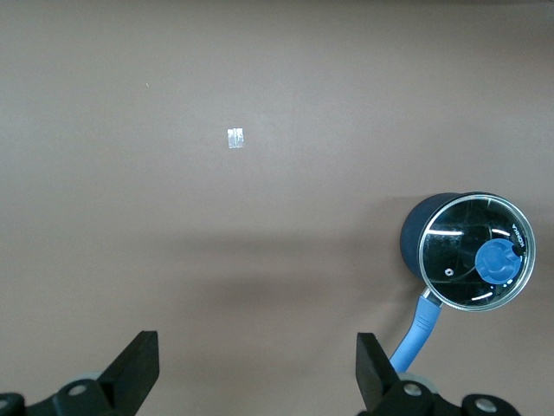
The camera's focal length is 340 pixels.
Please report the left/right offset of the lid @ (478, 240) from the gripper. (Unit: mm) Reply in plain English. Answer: Roughly 288 mm to the right.
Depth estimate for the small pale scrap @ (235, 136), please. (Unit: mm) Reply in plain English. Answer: It's 535 mm away.
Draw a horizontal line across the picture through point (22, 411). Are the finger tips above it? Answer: Yes.
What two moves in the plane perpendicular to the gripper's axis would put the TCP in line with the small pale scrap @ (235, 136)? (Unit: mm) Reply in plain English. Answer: The move is 60 mm to the left and 149 mm up.
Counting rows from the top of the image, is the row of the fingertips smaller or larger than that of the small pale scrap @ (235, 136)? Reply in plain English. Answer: The row number is larger for the fingertips.
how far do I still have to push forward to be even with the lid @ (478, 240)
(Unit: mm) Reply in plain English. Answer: Close to 304 mm.
